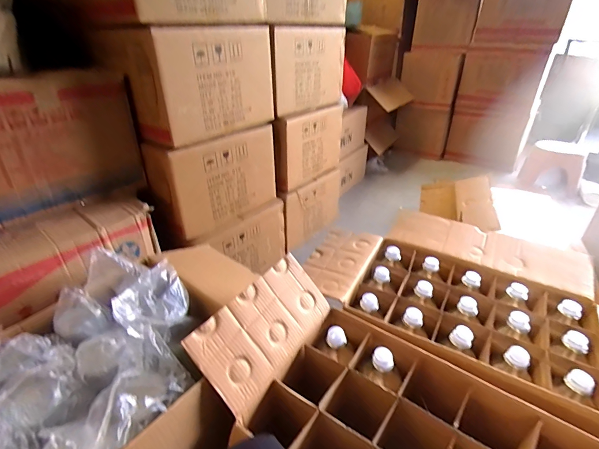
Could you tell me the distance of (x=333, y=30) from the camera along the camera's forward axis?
1364mm

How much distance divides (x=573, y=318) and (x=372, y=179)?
1.605 m

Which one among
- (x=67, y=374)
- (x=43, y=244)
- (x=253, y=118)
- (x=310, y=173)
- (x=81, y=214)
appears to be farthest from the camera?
(x=310, y=173)

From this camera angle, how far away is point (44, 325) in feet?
2.497

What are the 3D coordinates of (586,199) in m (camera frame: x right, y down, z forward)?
(1.717, -0.150, 2.012)

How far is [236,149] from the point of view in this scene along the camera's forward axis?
3.817 feet

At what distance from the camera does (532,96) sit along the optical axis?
2.252 meters

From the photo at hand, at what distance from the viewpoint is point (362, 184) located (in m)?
2.341

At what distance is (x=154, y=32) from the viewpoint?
0.838 m

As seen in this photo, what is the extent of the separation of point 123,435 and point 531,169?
106.94 inches

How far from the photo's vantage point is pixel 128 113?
106.0 centimetres

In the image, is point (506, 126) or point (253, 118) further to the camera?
point (506, 126)

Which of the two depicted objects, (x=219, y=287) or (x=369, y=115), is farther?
(x=369, y=115)

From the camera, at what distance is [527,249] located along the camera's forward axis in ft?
3.439

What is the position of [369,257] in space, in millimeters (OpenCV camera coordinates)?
(217, 104, 1048)

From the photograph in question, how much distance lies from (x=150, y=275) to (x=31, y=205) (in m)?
0.439

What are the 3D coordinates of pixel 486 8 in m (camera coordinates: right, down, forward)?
(1.229, -1.422, 2.209)

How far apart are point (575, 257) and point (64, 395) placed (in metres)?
1.335

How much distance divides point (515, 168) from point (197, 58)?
2385 mm

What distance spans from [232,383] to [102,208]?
2.096 feet

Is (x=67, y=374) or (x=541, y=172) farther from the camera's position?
(x=541, y=172)

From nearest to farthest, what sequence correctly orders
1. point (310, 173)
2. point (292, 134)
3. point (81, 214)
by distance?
point (81, 214)
point (292, 134)
point (310, 173)

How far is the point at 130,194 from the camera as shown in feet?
3.241
